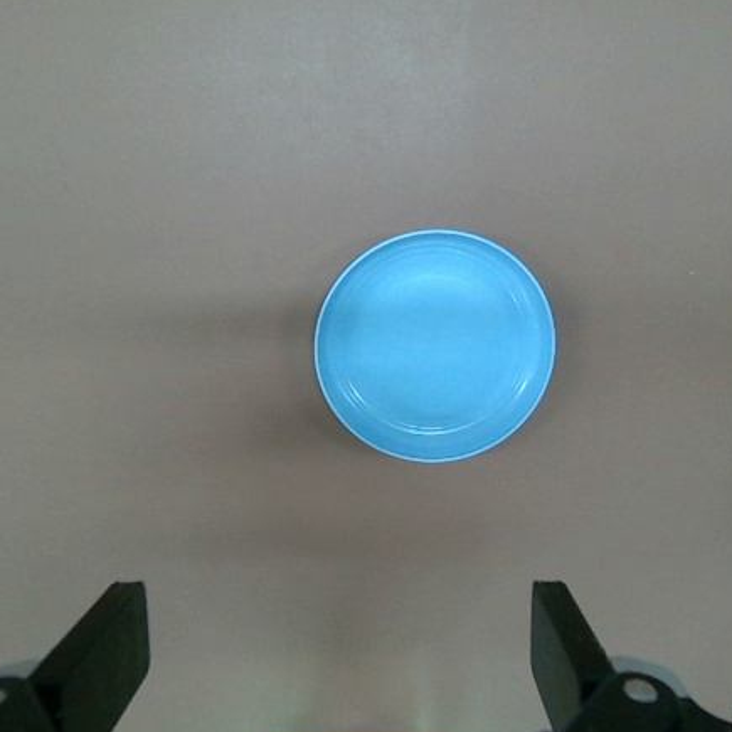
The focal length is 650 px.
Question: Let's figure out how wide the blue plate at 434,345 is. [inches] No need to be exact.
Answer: Around 8 in across.

